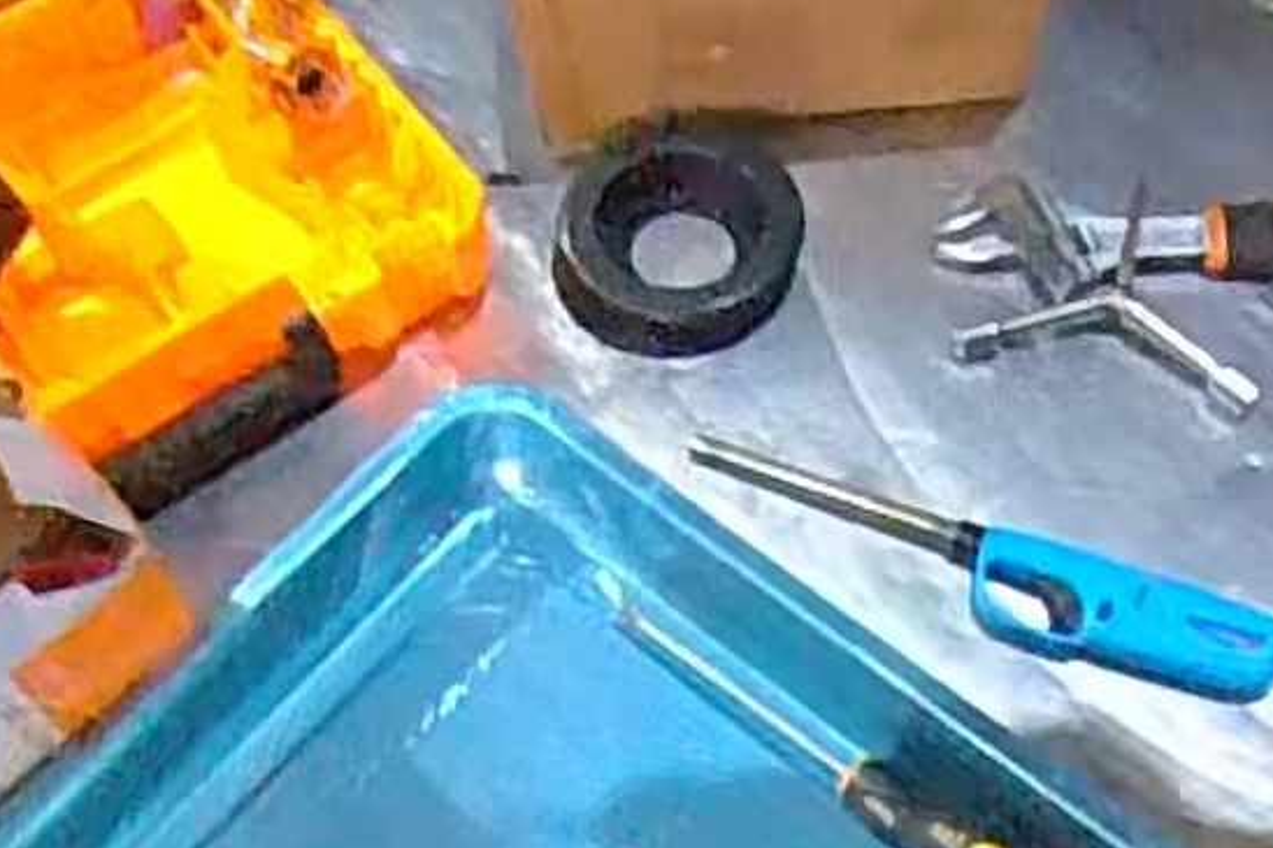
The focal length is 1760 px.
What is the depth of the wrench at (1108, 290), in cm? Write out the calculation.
Opposite edges: (954, 337), (1259, 401)
Actual span parallel to the image plane ≈ 13.9 cm
Span in pixels = √((1259 − 954)² + (401 − 337)²) = 312 px
Distance = focal length × actual span / span in pixels = 1760 × 13.9 / 312 = 78.4 cm
